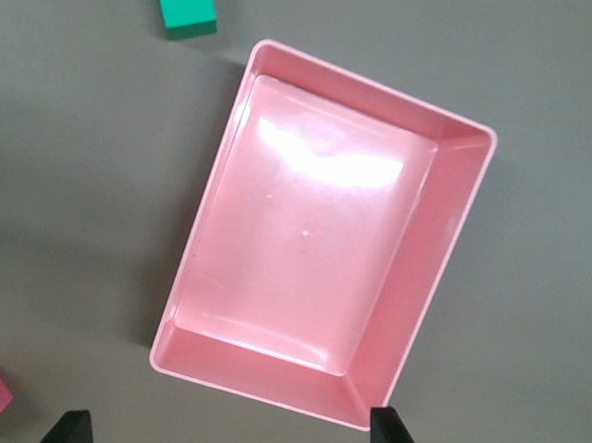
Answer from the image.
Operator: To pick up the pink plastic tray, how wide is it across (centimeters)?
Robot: 25.5 cm
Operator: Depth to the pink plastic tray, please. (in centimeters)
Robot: 53.0 cm
